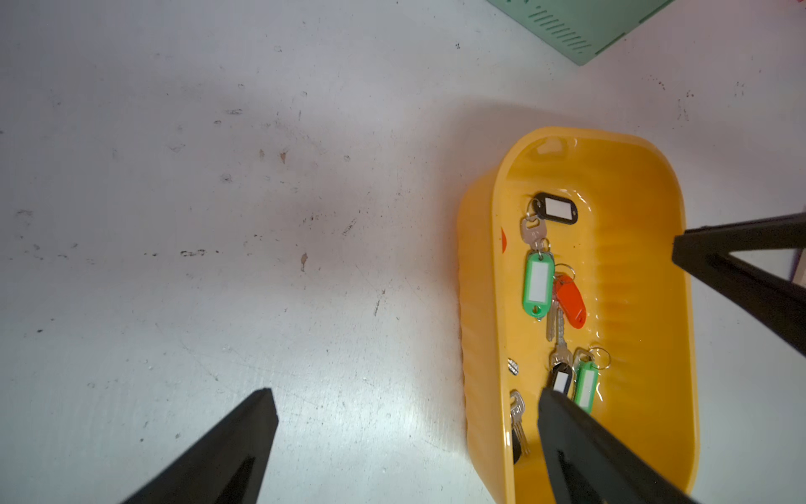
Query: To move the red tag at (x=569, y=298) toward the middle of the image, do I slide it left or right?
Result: left
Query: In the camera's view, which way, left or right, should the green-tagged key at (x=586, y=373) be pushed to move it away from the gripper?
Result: right
